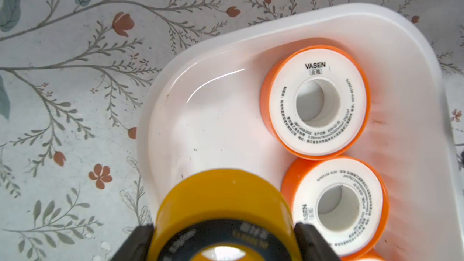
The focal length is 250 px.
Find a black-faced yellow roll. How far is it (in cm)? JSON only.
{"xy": [224, 208], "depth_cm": 7.4}
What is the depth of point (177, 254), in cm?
7.5
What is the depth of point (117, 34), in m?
0.174
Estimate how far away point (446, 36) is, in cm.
19.2
